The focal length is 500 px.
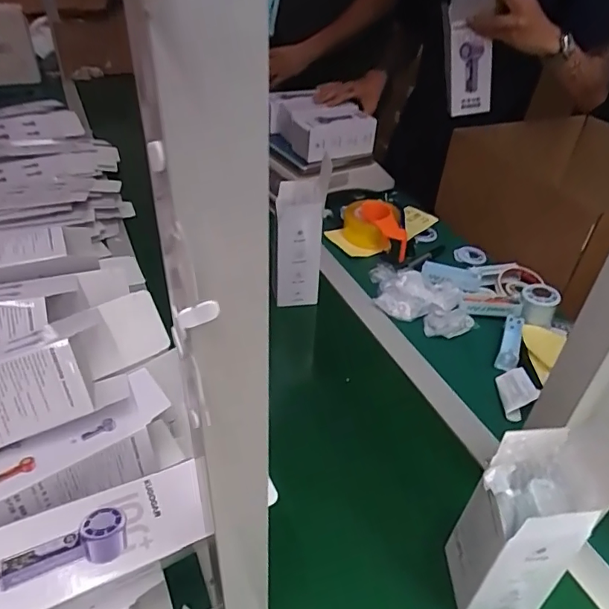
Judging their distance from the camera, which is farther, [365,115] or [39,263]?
[365,115]

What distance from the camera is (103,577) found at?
37.1 centimetres

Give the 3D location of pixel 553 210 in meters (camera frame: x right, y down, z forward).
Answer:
(0.650, -0.246, 1.302)

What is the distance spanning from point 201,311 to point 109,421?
0.314 metres

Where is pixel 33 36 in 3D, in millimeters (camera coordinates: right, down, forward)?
(-852, -843, 1572)

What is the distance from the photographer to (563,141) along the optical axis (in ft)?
3.825

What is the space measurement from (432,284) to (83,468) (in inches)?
24.09

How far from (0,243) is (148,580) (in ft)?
1.332

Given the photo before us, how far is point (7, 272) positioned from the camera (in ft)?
1.793

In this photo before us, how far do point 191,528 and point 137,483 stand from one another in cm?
6.2

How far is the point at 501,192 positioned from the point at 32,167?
111.4 cm

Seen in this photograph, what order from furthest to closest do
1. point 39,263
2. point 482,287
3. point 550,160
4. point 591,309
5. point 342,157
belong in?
point 550,160, point 342,157, point 482,287, point 39,263, point 591,309

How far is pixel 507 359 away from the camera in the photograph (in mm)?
720

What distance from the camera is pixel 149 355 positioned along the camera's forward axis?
528 mm

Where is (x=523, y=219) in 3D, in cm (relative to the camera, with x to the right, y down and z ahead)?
(58.8, -22.6, 133.8)

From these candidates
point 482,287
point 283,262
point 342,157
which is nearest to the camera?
point 283,262

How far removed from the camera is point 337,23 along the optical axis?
122.2 centimetres

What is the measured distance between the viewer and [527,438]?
0.420 metres

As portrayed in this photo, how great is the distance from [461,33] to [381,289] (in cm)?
45.4

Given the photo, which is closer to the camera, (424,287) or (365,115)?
(424,287)

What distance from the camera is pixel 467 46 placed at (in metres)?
0.865

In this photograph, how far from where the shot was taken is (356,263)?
943mm

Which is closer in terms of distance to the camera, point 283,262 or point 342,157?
point 283,262
